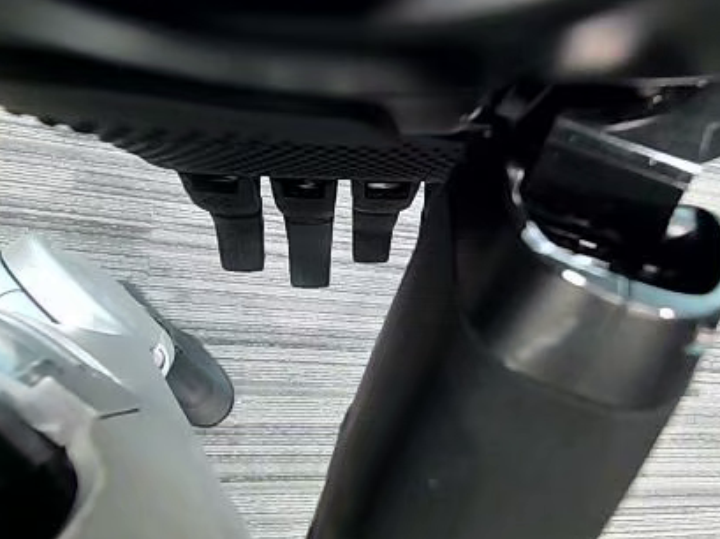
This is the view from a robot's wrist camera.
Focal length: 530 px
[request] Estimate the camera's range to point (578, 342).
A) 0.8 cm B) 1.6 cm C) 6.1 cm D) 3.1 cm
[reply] C) 6.1 cm
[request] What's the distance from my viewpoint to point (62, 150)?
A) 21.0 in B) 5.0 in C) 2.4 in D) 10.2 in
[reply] A) 21.0 in
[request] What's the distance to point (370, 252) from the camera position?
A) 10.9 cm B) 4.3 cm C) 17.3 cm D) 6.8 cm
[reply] C) 17.3 cm
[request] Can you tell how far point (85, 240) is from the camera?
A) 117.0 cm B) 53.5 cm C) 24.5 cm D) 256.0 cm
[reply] B) 53.5 cm
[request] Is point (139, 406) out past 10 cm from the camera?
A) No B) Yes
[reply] B) Yes
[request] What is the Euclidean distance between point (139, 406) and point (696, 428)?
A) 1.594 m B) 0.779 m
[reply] B) 0.779 m
